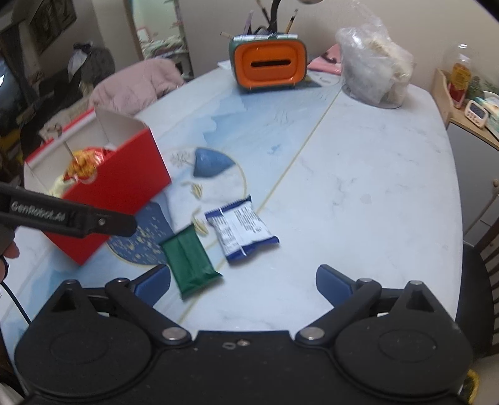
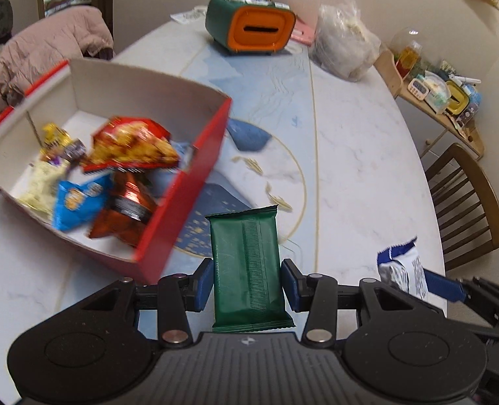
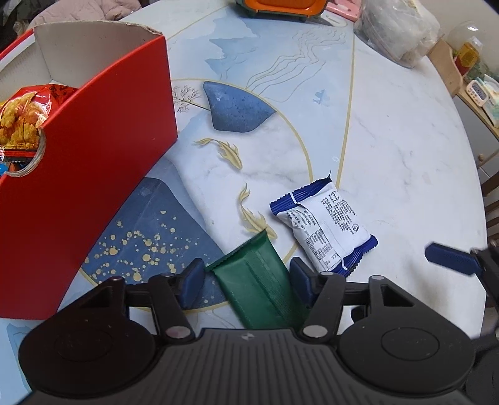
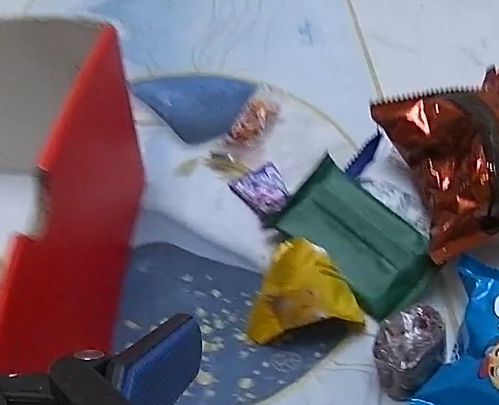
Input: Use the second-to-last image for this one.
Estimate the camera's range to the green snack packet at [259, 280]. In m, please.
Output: 0.158
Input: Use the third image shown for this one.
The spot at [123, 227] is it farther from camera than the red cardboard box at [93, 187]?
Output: yes
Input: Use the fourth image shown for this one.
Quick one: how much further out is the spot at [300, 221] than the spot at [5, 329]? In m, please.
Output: 0.126
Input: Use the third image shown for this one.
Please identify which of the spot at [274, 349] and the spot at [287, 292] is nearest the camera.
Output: spot at [274, 349]
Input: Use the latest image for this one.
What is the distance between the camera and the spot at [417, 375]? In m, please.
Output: 0.224
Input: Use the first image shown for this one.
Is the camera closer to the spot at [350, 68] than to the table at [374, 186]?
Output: no
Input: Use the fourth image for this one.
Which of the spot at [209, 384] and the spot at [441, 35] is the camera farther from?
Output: spot at [441, 35]
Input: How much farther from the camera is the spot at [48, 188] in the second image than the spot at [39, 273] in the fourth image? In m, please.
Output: 0.037
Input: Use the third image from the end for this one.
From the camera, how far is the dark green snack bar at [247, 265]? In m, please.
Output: 0.156
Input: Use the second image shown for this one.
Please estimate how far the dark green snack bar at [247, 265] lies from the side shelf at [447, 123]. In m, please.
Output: 1.021
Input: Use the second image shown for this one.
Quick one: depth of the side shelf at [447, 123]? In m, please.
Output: 0.700
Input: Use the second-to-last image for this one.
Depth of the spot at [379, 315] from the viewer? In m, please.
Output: 0.060
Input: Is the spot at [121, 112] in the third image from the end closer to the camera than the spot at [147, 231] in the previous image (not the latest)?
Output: no
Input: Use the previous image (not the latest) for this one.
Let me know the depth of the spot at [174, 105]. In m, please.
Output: 0.221
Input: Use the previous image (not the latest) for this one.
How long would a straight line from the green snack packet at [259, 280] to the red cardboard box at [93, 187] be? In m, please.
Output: 0.130
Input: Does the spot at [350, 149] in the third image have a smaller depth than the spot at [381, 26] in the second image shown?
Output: yes
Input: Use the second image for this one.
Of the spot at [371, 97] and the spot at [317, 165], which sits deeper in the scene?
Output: spot at [371, 97]
